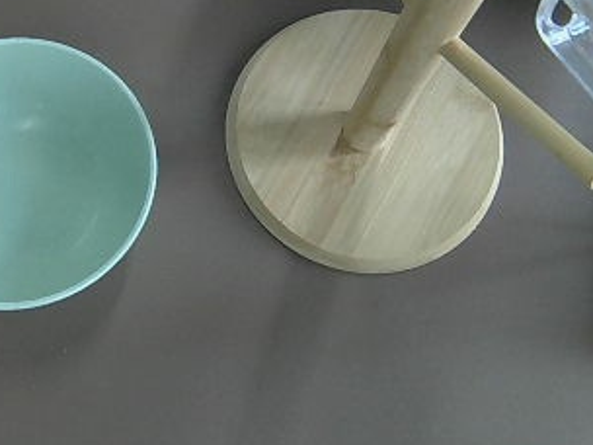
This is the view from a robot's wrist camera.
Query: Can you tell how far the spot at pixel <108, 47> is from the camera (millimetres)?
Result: 492 millimetres
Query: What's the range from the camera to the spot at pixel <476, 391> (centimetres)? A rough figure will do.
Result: 47 centimetres
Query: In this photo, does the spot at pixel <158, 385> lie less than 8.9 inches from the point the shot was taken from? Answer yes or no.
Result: no
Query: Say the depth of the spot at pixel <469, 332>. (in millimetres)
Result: 480 millimetres
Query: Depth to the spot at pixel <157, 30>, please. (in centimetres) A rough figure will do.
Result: 50 centimetres
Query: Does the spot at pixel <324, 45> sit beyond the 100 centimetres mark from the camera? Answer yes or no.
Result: no
